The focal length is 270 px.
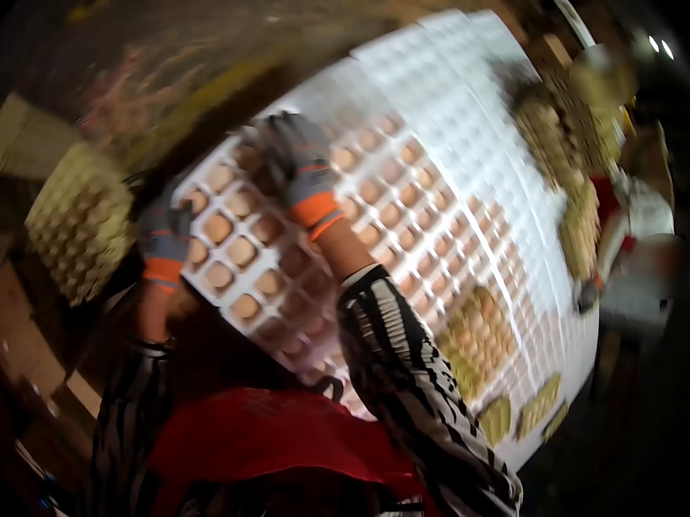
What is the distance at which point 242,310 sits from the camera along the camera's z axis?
0.443m

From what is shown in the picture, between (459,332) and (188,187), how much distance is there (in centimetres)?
58.1

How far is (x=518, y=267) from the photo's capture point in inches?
24.95

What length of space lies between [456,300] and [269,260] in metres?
0.414

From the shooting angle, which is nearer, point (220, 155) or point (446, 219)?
point (220, 155)

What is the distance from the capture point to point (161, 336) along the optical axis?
0.288 metres

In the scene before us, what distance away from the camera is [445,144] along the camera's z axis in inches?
19.82

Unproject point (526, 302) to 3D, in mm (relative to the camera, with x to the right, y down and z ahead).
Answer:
(571, 139, 678)

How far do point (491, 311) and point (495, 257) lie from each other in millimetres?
143

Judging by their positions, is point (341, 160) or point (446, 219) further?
point (446, 219)

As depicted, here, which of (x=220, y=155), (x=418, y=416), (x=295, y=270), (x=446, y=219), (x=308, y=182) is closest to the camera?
(x=418, y=416)

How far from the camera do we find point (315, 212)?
0.327 meters

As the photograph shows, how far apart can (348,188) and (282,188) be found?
15.3 centimetres

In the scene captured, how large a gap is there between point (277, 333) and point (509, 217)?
62.0 centimetres

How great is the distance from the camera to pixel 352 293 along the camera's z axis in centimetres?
32.5

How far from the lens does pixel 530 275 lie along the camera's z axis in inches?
26.05

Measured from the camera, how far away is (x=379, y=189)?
466 millimetres

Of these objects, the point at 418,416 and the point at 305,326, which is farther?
the point at 305,326

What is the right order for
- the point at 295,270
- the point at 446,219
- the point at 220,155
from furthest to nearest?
the point at 446,219 → the point at 295,270 → the point at 220,155

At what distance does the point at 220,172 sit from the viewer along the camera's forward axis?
391 mm

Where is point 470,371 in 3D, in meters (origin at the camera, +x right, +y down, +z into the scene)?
(0.317, 0.284, 0.566)

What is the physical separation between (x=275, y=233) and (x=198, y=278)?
0.149 meters

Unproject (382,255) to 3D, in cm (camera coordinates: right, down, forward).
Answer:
(7.0, -0.6, 48.7)
